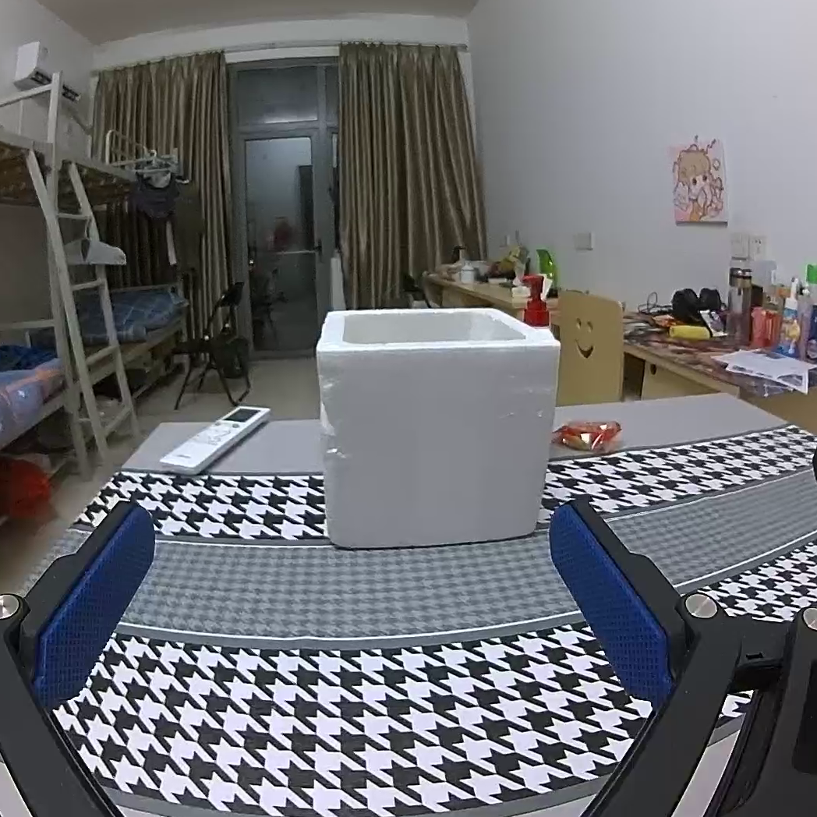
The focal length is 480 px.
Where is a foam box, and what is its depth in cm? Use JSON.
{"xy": [437, 426], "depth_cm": 32.6}
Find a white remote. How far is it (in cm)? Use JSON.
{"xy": [217, 437], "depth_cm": 52.8}
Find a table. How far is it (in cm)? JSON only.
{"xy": [270, 445], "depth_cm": 55.7}
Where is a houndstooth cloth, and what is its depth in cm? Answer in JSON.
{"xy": [348, 702], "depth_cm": 20.8}
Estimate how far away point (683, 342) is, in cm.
104.3
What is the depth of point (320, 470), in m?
0.49
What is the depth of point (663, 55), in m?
1.30
